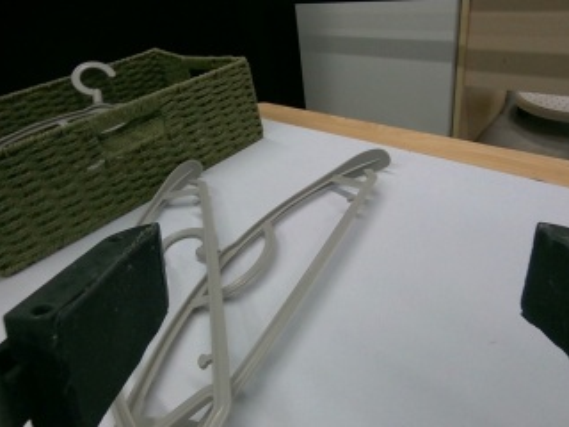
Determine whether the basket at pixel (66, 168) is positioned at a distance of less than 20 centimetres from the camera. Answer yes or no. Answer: No
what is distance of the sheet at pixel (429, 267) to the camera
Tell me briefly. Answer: Along the camera's viewing axis, the sheet at pixel (429, 267) is 32.3 centimetres out.
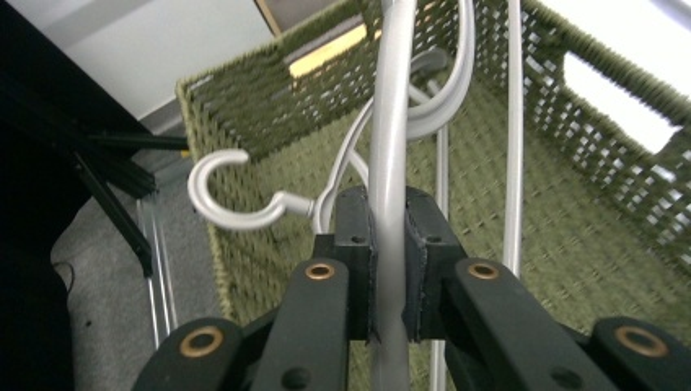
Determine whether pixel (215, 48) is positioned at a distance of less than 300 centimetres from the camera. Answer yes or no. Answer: Yes
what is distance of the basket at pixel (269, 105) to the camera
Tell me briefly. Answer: Along the camera's viewing axis, the basket at pixel (269, 105) is 34.0 centimetres out.
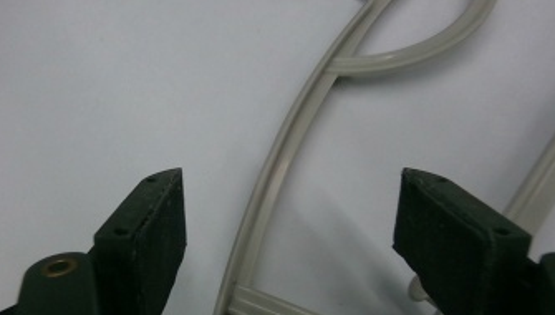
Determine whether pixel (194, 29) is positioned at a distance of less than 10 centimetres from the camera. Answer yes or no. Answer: No
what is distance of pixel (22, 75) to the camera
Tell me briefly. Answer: Along the camera's viewing axis, pixel (22, 75) is 16.5 centimetres out.
